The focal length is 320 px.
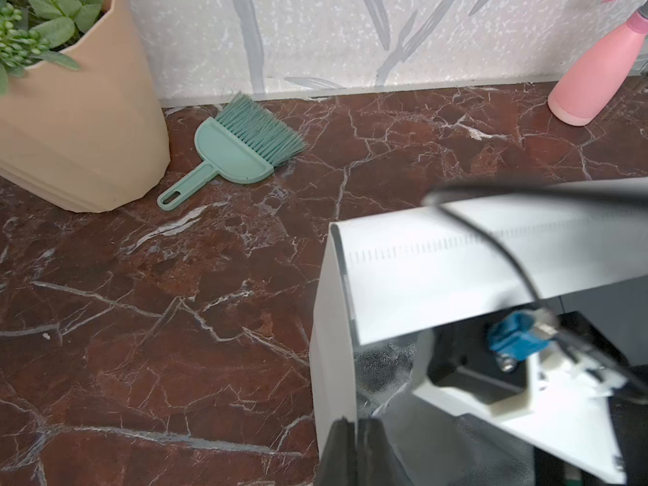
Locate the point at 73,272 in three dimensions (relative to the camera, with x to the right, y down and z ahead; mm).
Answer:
(-270, 31, 380)

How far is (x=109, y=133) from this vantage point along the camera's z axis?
1.075 feet

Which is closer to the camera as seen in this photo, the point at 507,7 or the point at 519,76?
the point at 507,7

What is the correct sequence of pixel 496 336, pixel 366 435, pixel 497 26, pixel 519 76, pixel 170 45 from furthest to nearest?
pixel 519 76 > pixel 497 26 > pixel 170 45 > pixel 496 336 > pixel 366 435

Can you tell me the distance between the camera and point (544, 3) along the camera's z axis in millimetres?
492

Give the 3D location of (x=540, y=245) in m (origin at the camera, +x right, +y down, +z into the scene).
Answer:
(0.085, 0.001, 0.117)

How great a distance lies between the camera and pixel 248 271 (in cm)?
38.6

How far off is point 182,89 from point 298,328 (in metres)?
0.391

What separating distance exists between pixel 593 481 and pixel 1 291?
51.4cm

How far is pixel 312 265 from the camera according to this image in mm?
392

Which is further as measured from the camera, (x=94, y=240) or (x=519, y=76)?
(x=519, y=76)

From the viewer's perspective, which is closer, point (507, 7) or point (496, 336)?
point (496, 336)

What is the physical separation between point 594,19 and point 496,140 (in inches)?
11.53

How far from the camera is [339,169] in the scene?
457 mm

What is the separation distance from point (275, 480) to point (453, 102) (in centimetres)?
55.6

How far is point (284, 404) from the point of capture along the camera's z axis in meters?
0.324

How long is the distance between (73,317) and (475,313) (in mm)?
400

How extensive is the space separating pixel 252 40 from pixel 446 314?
488 millimetres

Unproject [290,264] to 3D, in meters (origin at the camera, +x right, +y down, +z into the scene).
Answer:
(-0.038, 0.025, 0.391)

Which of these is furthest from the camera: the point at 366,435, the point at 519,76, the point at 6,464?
the point at 519,76

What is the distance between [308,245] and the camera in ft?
1.325

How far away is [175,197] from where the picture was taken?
1.398 feet

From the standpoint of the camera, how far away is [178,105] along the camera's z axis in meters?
0.495
